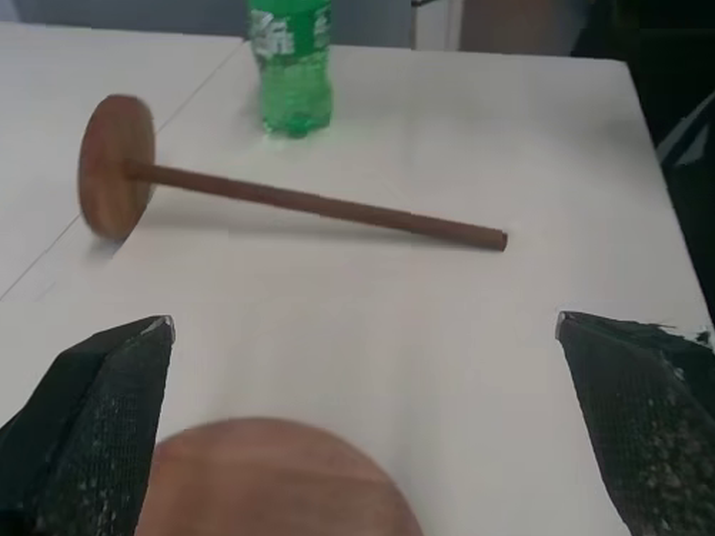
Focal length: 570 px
How far off is the surface at x=326, y=318 from whoever took this picture, in inches? Answer: 11.9 inches
distance from the surface at x=692, y=486 to the surface at x=90, y=164, in inches? Answer: 12.6 inches
In terms of distance to the camera, which is greater: the surface at x=106, y=231 or the surface at x=454, y=425? Answer: the surface at x=106, y=231
How far is the surface at x=692, y=486 from me, looking through this camera, in inches? Answer: 2.7 inches
Of the surface at x=304, y=13 and the surface at x=90, y=164, which sits deeper in the scene? Answer: the surface at x=304, y=13
distance the surface at x=454, y=425 and the surface at x=326, y=318
Answer in inches. Answer: 3.5 inches
How far is the surface at x=307, y=42 from where the picture was taken, in inches? Answer: 15.5 inches
